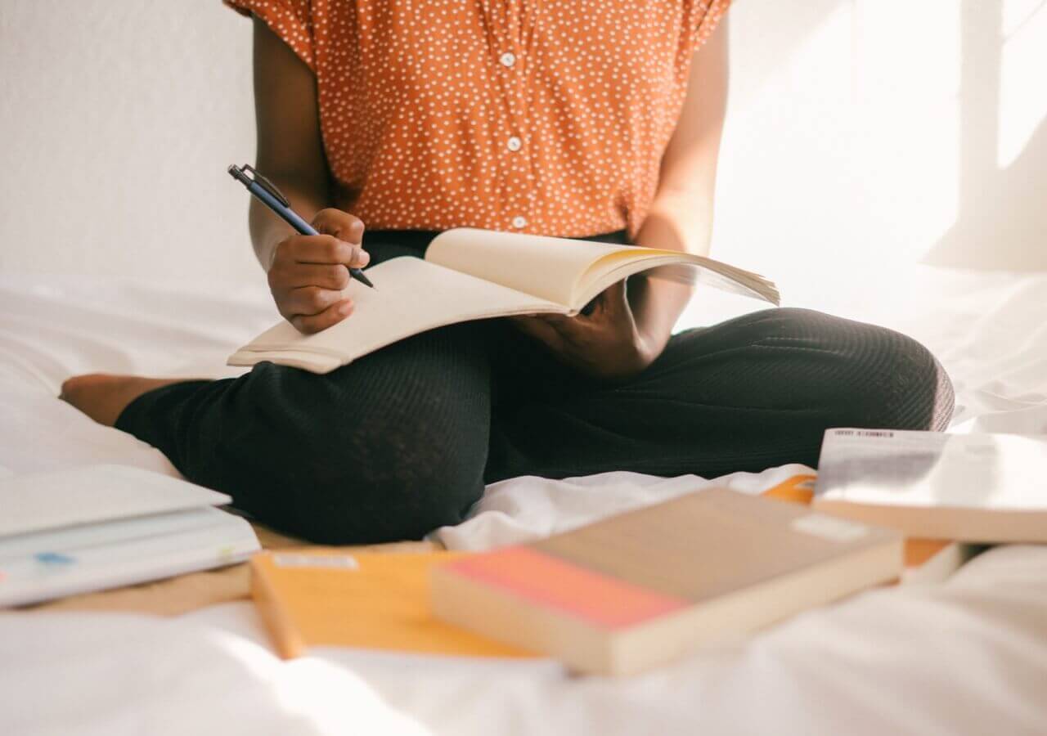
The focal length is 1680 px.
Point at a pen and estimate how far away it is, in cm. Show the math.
Pixel: (280, 206)
Edge pixels: (232, 164), (373, 288)
Apparent span = √((373 − 232)² + (288 − 164)²) = 188 px
True span ≈ 13.1 cm
Distance = focal length × true span ÷ apparent span = 1680 × 13.1 ÷ 188 = 117.1 cm
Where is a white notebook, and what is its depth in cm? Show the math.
Pixel: (484, 290)
Edge pixels: (228, 361), (769, 282)
Apparent span = √((769 − 228)² + (361 − 282)²) = 547 px
True span ≈ 36.7 cm
Distance = focal length × true span ÷ apparent span = 1680 × 36.7 ÷ 547 = 112.7 cm
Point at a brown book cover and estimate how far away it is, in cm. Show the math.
Pixel: (662, 580)
Edge pixels: (436, 613), (900, 542)
Apparent span = √((900 − 436)² + (613 − 542)²) = 469 px
True span ≈ 23.0 cm
Distance = focal length × true span ÷ apparent span = 1680 × 23.0 ÷ 469 = 82.4 cm
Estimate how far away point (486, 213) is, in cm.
145.1
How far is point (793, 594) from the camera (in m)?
0.827
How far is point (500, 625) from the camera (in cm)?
81.8
